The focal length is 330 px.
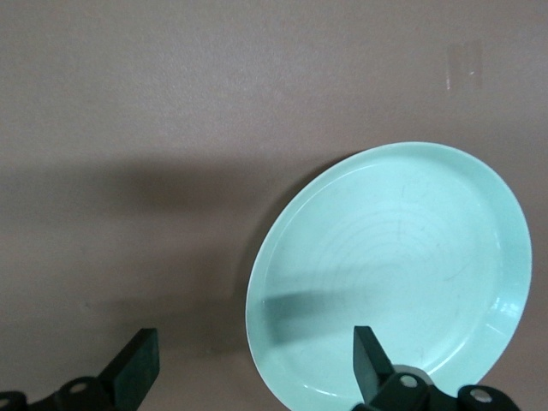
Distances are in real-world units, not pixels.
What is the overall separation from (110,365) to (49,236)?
0.265 ft

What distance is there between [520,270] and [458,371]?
0.264ft

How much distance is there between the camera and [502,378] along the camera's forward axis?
0.247m

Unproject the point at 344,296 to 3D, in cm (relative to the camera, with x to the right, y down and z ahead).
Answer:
(4.1, 5.3, 20.1)

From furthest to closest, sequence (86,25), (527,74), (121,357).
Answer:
(527,74)
(86,25)
(121,357)

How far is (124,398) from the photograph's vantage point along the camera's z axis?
0.117m

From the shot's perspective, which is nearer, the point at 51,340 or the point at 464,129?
the point at 51,340

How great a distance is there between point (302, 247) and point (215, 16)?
12.5cm

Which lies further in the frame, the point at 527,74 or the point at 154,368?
the point at 527,74

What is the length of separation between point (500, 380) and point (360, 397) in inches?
4.56

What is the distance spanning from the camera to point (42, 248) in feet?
0.533

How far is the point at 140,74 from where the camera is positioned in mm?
155

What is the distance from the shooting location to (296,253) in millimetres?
188

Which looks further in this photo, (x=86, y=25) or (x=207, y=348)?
(x=207, y=348)

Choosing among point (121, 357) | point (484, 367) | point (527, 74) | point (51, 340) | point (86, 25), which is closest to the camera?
point (121, 357)

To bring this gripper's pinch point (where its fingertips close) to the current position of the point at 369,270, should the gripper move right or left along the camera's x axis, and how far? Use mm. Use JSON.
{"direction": "right", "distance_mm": 66}

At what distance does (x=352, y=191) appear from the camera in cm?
18.6

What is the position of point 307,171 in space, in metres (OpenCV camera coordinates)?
(0.017, -0.021, 0.182)

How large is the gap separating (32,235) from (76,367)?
3.01 inches

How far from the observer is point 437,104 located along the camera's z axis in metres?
0.189

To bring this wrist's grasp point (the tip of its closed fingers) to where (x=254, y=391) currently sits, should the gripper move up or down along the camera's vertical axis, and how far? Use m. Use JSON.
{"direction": "down", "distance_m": 0.052}

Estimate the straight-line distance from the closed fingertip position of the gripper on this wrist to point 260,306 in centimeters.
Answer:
2.4

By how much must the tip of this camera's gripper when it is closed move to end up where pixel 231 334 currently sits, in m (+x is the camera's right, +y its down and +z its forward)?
(-0.016, 0.011, 0.030)

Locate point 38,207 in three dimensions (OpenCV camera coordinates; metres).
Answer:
(-0.115, -0.001, 0.158)

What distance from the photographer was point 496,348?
0.738 feet

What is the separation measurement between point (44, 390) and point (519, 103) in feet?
1.043

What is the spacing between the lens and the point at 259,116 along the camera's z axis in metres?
0.170
